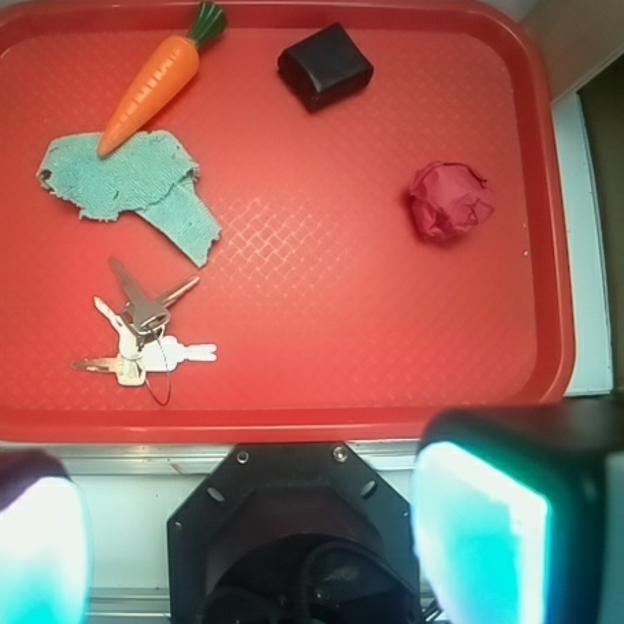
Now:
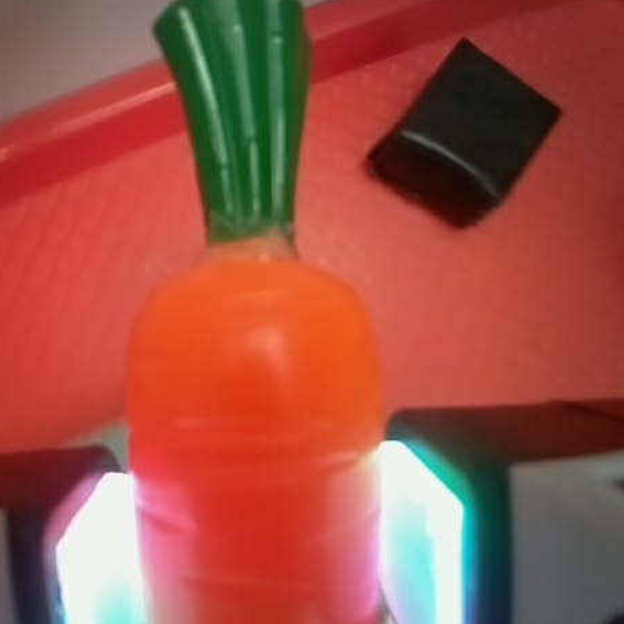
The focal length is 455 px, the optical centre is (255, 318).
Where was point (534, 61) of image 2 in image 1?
[394, 55]
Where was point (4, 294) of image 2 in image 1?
[90, 65]
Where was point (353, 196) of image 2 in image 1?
[265, 82]
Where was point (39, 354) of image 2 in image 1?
[92, 95]
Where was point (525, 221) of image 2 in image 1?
[349, 127]
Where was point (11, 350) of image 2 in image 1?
[82, 89]
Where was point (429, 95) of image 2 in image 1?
[310, 41]
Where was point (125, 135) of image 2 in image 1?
[172, 17]
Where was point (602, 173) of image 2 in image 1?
[407, 121]
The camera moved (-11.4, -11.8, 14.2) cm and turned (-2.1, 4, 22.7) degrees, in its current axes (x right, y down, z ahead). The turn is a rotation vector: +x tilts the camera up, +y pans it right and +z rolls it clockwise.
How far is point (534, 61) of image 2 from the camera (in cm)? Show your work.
In image 1: (394, 55)
Lens distortion: too large to triangulate
Depth: about 16.8 cm
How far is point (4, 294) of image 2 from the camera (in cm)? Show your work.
In image 1: (90, 65)
Lens distortion: too large to triangulate
Depth: about 14.9 cm
